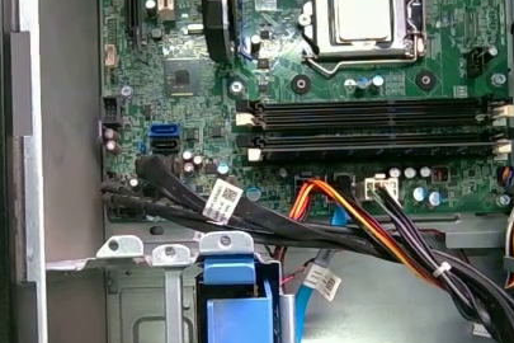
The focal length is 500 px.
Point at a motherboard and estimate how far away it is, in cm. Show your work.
Pixel: (274, 60)
Edge pixels: (102, 74), (508, 74)
Span in pixels = 508 − 102 = 406 px
Real span ≈ 24.4 cm
Distance = focal length × real span ÷ span in pixels = 500 × 24.4 ÷ 406 = 30.0 cm
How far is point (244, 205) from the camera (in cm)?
23.4
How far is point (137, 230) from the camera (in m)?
0.311
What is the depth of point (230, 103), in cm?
30.1
